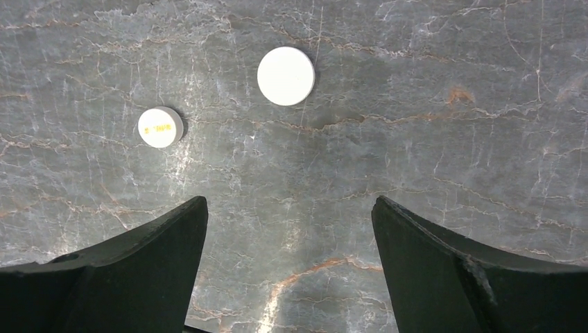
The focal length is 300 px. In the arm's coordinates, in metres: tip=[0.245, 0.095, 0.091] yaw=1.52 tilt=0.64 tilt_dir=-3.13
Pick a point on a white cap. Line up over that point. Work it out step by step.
White cap: at (160, 125)
Where the gripper would land: (295, 161)
Error right in the picture ≈ -0.097 m
Error up in the picture ≈ 0.029 m
Picture right, in the arm's axes = (cos(yaw), sin(yaw)) = (cos(1.52), sin(1.52)) = (0.051, 0.999)
Picture up, in the arm's axes = (-sin(yaw), cos(yaw)) = (-0.999, 0.051)
Move = error right * picture right + error up * picture up = -0.097 * (0.051, 0.999) + 0.029 * (-0.999, 0.051) = (-0.034, -0.095) m
Target = tip + move = (0.245, 0.095) + (-0.034, -0.095) = (0.211, 0.000) m
Distance to move = sqrt((-0.034)^2 + (-0.095)^2) = 0.101 m
Lined up before moving (within 0.02 m)? 0.101 >= 0.02, so no
